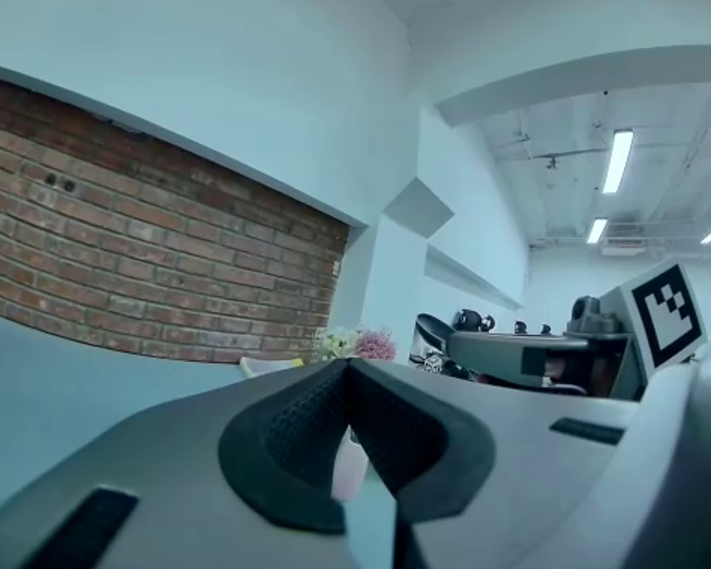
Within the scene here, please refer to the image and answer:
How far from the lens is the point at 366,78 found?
0.847 m

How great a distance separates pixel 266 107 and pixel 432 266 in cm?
146.8

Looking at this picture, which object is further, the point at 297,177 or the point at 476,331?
the point at 476,331

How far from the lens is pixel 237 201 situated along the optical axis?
27.57 inches

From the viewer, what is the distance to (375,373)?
0.100 metres

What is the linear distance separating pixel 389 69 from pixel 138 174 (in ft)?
4.444

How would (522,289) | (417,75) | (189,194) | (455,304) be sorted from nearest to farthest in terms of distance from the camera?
1. (189,194)
2. (417,75)
3. (455,304)
4. (522,289)

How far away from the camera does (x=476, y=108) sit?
89.1cm

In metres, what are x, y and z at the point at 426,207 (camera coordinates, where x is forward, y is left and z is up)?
(0.997, -0.338, 0.352)

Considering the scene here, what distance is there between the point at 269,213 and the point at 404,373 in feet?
2.724

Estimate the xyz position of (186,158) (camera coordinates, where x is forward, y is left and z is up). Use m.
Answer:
(0.552, 0.551, 0.393)

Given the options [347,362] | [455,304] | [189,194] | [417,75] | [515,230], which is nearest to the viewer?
[347,362]

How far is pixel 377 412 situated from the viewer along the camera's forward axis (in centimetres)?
9.3

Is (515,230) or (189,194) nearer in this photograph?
(189,194)

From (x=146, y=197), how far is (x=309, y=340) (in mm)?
825

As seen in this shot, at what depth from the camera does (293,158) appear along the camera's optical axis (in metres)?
0.682

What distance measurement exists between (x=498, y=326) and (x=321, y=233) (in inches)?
137.92

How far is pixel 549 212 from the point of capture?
3.311m

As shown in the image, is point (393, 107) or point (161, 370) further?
point (393, 107)

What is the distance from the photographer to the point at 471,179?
178.6 centimetres

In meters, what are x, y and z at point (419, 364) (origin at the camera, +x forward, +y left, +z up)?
(1.353, -0.385, -0.489)

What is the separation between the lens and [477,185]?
188.9 cm

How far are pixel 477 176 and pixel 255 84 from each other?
2.084m
